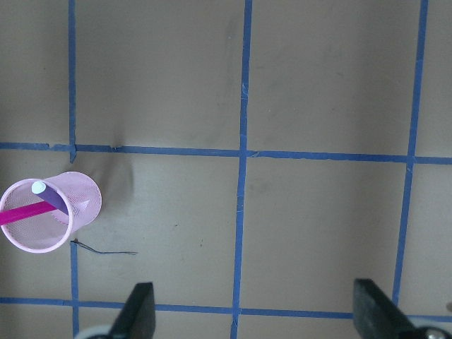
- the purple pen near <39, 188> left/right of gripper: left
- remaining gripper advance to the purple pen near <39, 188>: 21 centimetres
